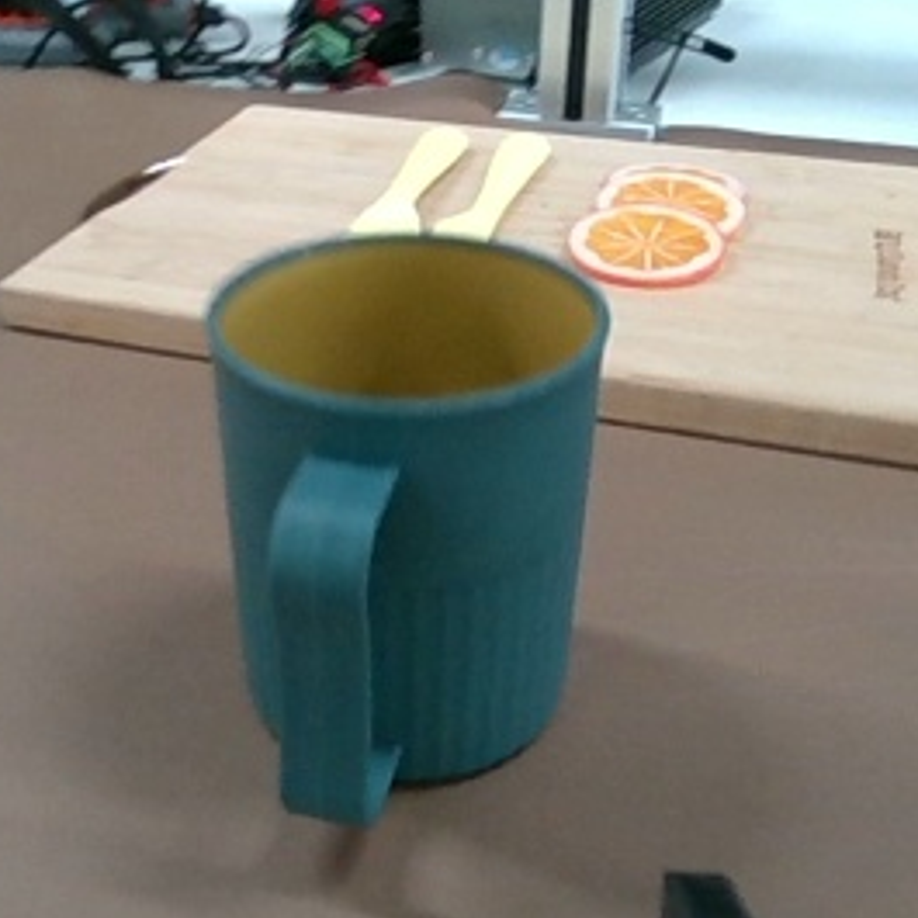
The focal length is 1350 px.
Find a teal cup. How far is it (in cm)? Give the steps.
Position in the image: (400, 375)
Edges: (398, 236), (457, 777)
Apparent size = √((457 − 398)² + (777 − 236)²) = 544 px
True size ≈ 12.0 cm
Distance from the camera = focal length × true size ÷ apparent size = 1350 × 12.0 ÷ 544 = 29.8 cm
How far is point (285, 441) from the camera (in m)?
0.252
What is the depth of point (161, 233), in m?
0.529
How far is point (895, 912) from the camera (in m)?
0.260
